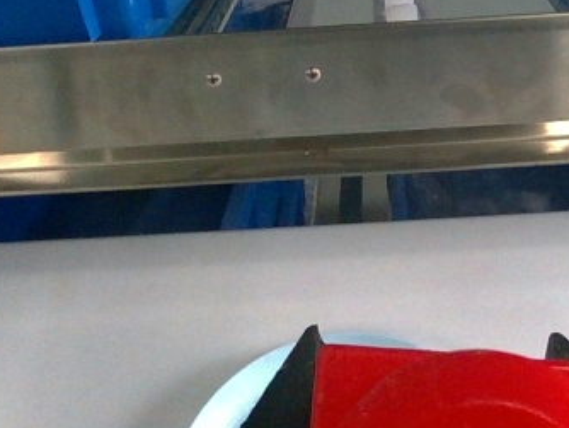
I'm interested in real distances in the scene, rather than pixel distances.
Going straight from the point at (510, 319) to the point at (198, 312) covers 20.5cm.
Going straight from the point at (385, 43) to the point at (87, 369) covers 27.3cm.
In camera coordinates, the point at (510, 319) has a depth of 42.5cm.
The actual distance between the point at (377, 386) and the point at (41, 41) is close to 36.4cm.
The point at (87, 369) appears at a camera distance of 44.8cm.
The image puts the point at (433, 246) at a depth of 48.1cm.
The point at (198, 312) has a depth from the camera of 46.6cm.
As far as I can tell, the point at (385, 43) is 36.5cm from the camera.
